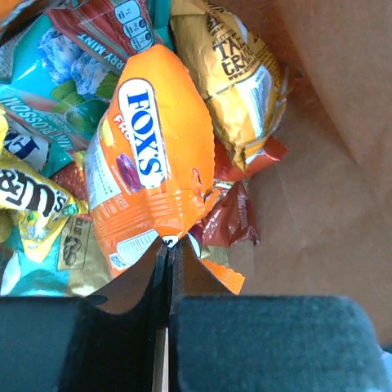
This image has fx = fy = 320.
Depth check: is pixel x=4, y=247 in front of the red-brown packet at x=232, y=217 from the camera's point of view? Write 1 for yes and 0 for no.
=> 1
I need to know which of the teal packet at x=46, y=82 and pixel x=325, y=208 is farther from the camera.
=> pixel x=325, y=208
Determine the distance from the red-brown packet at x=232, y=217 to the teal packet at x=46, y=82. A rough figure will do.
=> 18 cm
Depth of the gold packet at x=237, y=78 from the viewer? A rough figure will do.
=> 18 cm
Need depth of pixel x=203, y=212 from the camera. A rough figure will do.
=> 13 cm
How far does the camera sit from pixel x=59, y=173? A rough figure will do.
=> 25 cm
